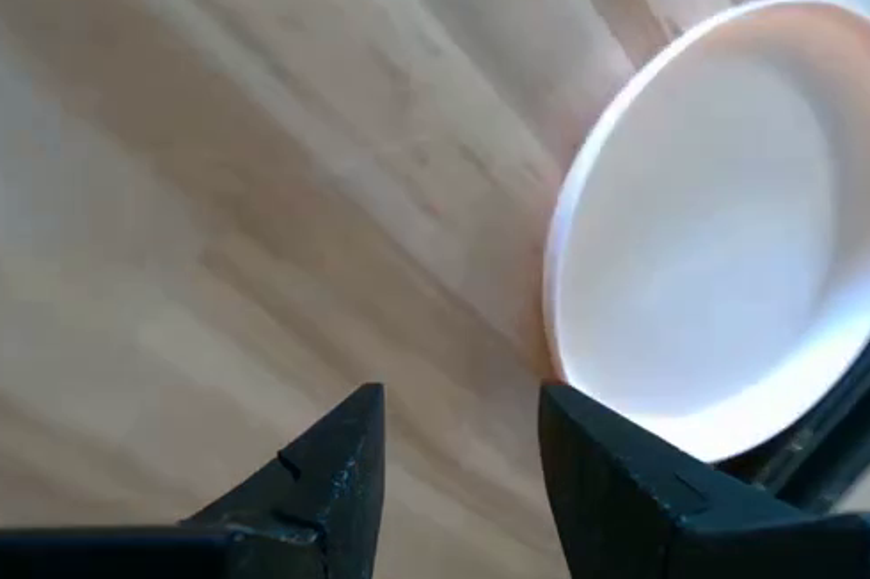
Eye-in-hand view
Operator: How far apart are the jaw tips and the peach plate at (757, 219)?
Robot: 8.2 inches
